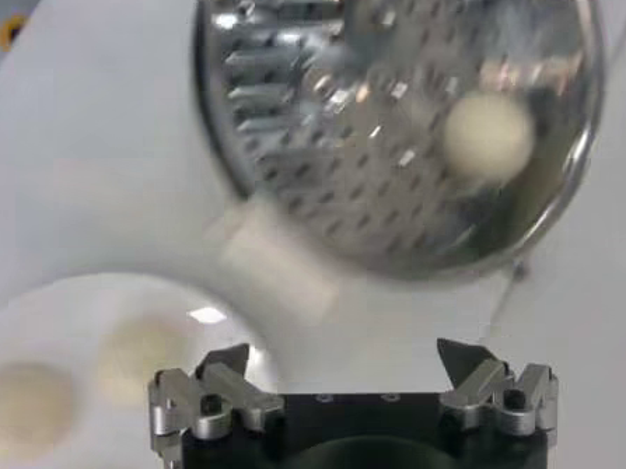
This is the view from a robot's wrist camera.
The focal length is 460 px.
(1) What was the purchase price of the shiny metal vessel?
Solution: The photo cannot show its price.
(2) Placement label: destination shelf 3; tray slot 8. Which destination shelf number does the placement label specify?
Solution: The placement label specifies destination shelf 3.
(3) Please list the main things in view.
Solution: A perforated metal vessel, pale round items, a white plate, and a gripper.
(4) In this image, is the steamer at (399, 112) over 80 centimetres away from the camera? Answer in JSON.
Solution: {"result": false}
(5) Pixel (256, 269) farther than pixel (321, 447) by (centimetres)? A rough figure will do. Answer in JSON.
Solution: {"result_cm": 15}
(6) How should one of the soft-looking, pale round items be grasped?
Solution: It should be held gently with light, even pressure so that it is not squashed.
